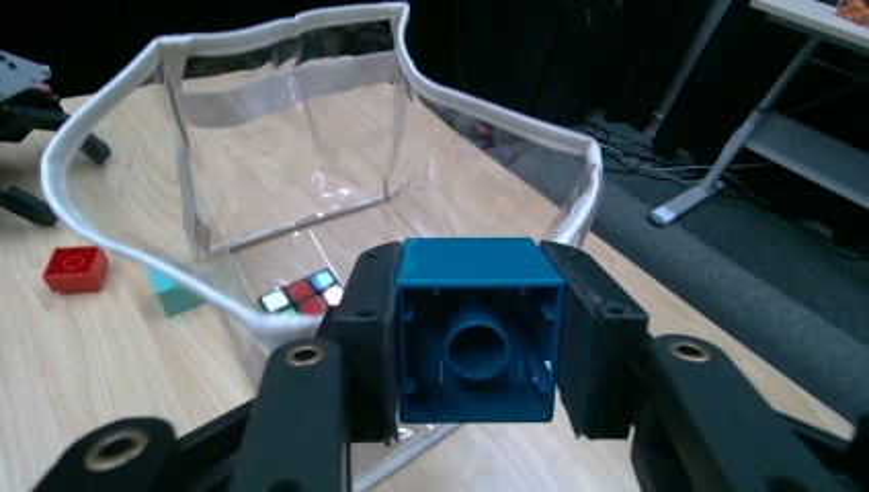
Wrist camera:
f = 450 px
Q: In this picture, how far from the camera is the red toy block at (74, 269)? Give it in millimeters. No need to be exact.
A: 342 mm
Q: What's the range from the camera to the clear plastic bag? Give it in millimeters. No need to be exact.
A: 316 mm
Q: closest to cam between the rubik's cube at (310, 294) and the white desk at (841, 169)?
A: The rubik's cube
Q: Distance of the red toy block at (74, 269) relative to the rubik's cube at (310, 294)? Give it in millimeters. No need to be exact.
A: 192 mm
